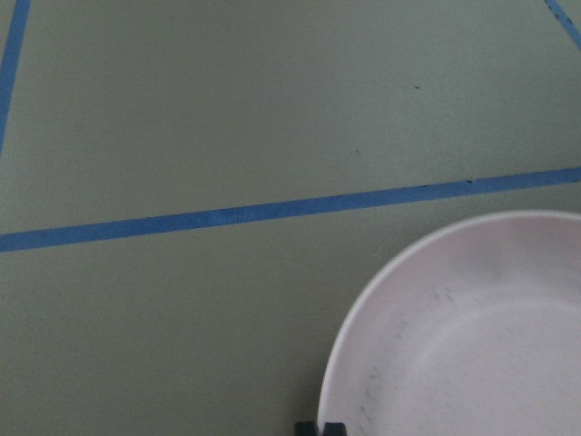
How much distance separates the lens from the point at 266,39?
29.4cm

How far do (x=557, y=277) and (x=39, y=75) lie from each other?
0.317 m

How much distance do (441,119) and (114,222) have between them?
0.675 ft

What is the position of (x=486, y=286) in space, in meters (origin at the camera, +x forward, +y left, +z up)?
(0.204, -0.094, -0.032)

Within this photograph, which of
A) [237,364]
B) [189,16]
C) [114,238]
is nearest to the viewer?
[237,364]

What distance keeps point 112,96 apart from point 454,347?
238mm

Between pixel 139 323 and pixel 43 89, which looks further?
pixel 43 89

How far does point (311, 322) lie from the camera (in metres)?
0.203

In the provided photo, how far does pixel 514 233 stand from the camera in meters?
0.202

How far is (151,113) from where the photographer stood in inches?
10.07

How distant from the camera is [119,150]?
242 mm

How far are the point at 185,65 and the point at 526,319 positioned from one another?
0.247 metres

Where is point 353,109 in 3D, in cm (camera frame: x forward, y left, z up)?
(26.9, -4.0, 7.1)

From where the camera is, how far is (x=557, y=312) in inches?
8.09

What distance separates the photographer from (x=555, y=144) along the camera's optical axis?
0.877 feet

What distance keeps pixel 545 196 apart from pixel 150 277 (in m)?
0.226

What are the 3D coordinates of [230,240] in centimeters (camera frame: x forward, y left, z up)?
(22.0, 3.2, -1.0)

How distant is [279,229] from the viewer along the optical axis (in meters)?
0.225

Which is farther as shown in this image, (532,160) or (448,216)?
(532,160)

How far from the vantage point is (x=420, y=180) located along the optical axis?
24.7 centimetres

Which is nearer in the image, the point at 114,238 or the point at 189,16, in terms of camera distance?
the point at 114,238

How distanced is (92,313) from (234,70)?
0.173 m

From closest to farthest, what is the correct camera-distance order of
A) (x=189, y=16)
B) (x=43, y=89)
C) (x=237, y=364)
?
(x=237, y=364), (x=43, y=89), (x=189, y=16)
